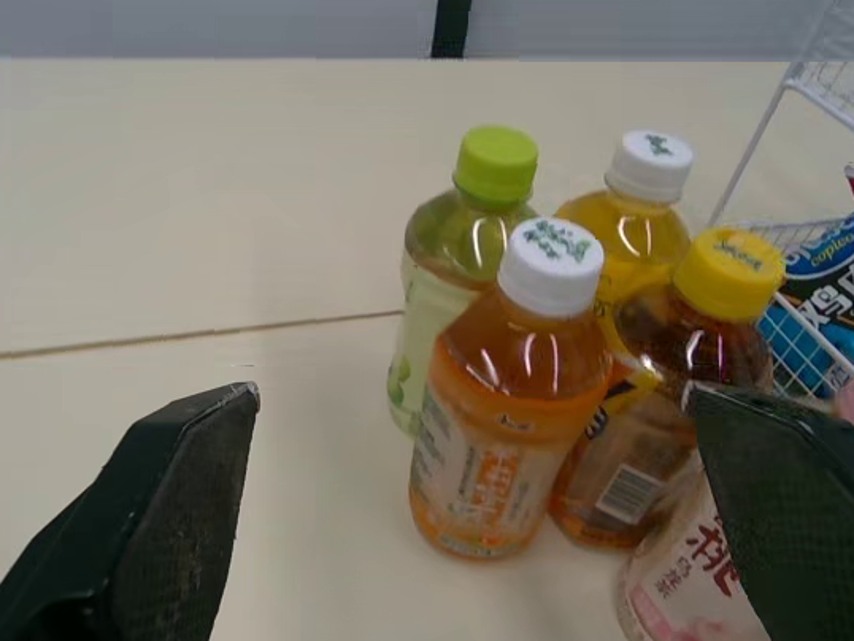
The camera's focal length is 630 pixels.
### To get the pink-capped bottle @ x=703, y=595 over to the white-capped orange bottle @ x=505, y=421, would it have to go right or left in the image?
left

### Estimate the width of the white-capped orange bottle @ x=505, y=421: is it below 2.3 cm? Write 1 for yes and 0 for no.
0

### On screen, must the pink-capped bottle @ x=703, y=595 move down or up to reach the white-capped orange bottle @ x=505, y=421?
up

